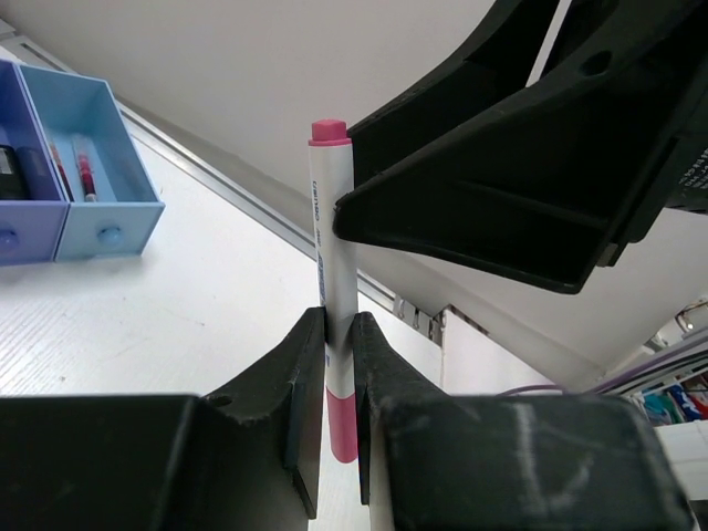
I'm wondering how far the spot at (221, 185) is from the spot at (540, 281).
a) 326.8 cm
b) 50.5 cm
c) 94.1 cm
d) 175.4 cm
Answer: b
Does the spot at (395, 133) sit beyond the 10 cm mark from the camera?
a) No
b) Yes
Answer: b
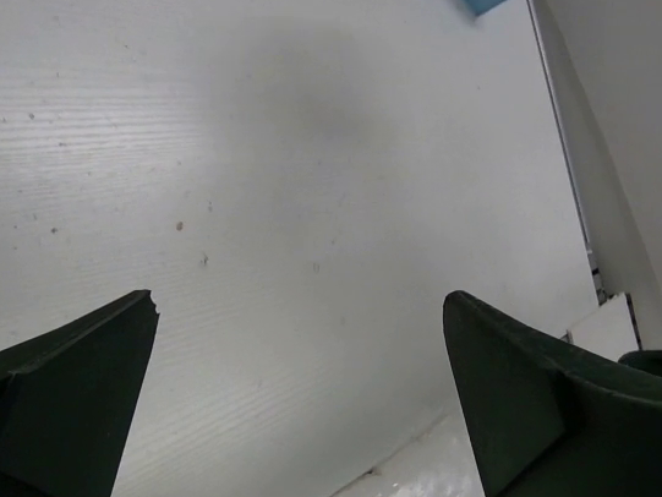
I'm wondering how far the spot at (255, 42) is from the spot at (135, 460).
a) 50.1 cm
b) 29.0 cm
c) 149.7 cm
d) 86.6 cm
Answer: b
Does the spot at (255, 42) sit beyond the 20 cm mark from the camera?
a) Yes
b) No
Answer: a
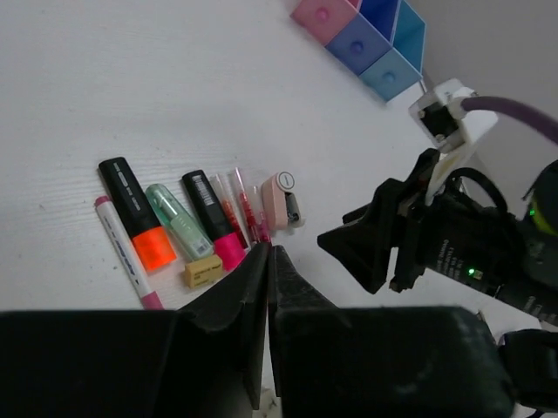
I'm wondering how far the spot at (49, 214) is from the spot at (370, 144).
a) 22.2 cm
b) 43.9 cm
Answer: b
Does the spot at (123, 375) sit beyond the 7 cm mark from the camera?
a) No
b) Yes
Answer: a
